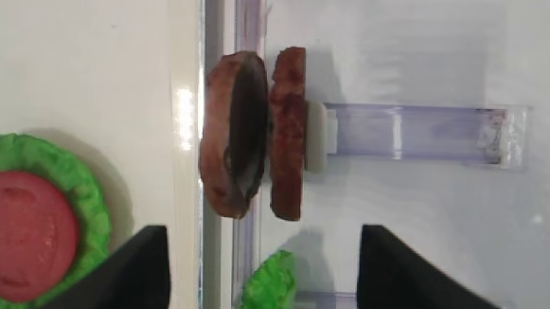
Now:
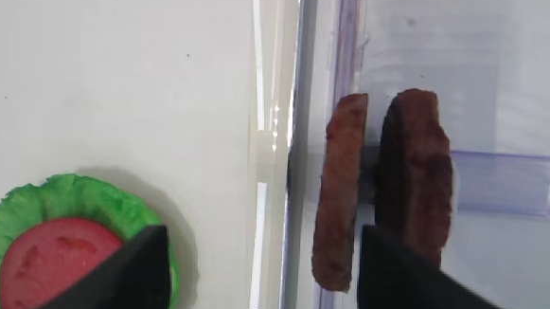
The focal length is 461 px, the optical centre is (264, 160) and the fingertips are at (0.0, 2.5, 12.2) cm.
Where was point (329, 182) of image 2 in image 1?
[208, 120]
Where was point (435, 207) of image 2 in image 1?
[290, 136]
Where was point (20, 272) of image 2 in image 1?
out of view
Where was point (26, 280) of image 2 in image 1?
out of view
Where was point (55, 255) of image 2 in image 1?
[1, 204]
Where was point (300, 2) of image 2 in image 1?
out of view
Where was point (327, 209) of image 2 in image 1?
[206, 143]
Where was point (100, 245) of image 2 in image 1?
[39, 194]
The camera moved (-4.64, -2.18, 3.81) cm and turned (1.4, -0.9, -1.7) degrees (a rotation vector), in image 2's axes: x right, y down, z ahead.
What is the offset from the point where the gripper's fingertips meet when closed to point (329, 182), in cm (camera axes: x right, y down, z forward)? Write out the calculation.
Same point in image 1: (208, 120)
Lens distortion: small
With the camera's turn undone = (208, 120) rotated by (-1.4, 0.9, 1.7) degrees = (216, 130)
Shift in x = 216 - 329 = -113 px
Pixels from centre = 216 - 264 = -48 px
Depth = (focal length * move right - pixels from centre * move ahead) / shift = (461 * (-4.64) - (-48) * 3.81) / (-113) = (-2139.04 - (-182.88)) / (-113) = -1956.16 / (-113) = 17.3 cm
Right of the camera = (x - centre x) * depth / focal length = (329 - 264) * 17.3 / 461 = 2.4 cm
Down from the camera = (y - centre y) * depth / focal length = (182 - 160) * 17.3 / 461 = 0.8 cm
From the fingertips = (right, down, depth) - fingertips = (2.4, 0.8, 17.3) - (0.0, 2.5, 12.2) = (2.4, -1.7, 5.1) cm
Would the fingertips close on that exact spot? no
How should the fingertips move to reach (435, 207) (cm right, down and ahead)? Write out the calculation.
Same point in image 1: (290, 136)
Lens distortion: small
With the camera's turn undone = (290, 136) rotated by (-1.4, 0.9, 1.7) degrees = (298, 148)
Shift in x = 298 - 435 = -137 px
Pixels from centre = 298 - 264 = 34 px
Depth = (focal length * move right - pixels from centre * move ahead) / shift = (461 * (-4.64) - 34 * 3.81) / (-137) = (-2139.04 - 129.54) / (-137) = -2268.58 / (-137) = 16.6 cm
Right of the camera = (x - centre x) * depth / focal length = (435 - 264) * 16.6 / 461 = 6.2 cm
Down from the camera = (y - centre y) * depth / focal length = (207 - 160) * 16.6 / 461 = 1.7 cm
From the fingertips = (right, down, depth) - fingertips = (6.2, 1.7, 16.6) - (0.0, 2.5, 12.2) = (6.2, -0.8, 4.4) cm
Would the fingertips close on that exact spot? no
